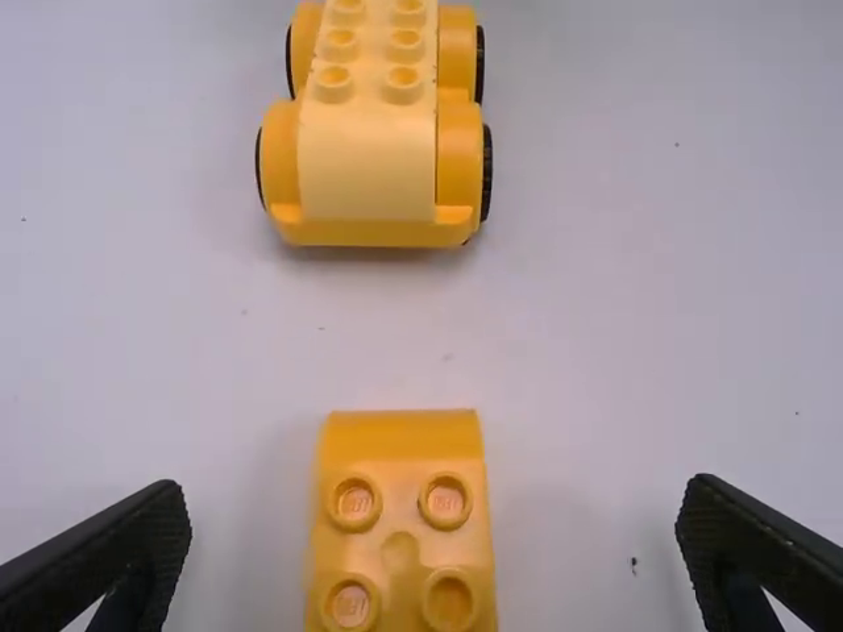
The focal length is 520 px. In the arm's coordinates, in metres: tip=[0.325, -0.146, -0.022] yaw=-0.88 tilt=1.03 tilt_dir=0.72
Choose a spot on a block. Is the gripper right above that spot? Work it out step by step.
Block: at (402, 540)
Going straight down, the gripper lands at: (435, 507)
Error right in the picture ≈ -0.006 m
Error up in the picture ≈ -0.007 m
Picture right, in the arm's axes = (cos(yaw), sin(yaw)) = (cos(-0.88), sin(-0.88)) = (0.637, -0.771)
Picture up, in the arm's axes = (-sin(yaw), cos(yaw)) = (0.771, 0.637)
Move = error right × picture right + error up × picture up = -0.006 × (0.637, -0.771) + (-0.007) × (0.771, 0.637) = (-0.009, 0.000) m
New position = tip + move = (0.325, -0.146) + (-0.009, 0.000) = (0.316, -0.146) m
Distance to move = √((-0.009)² + 0.000²) = 0.009 m
Lined up (within 0.02 m)? 0.009 < 0.02, so yes
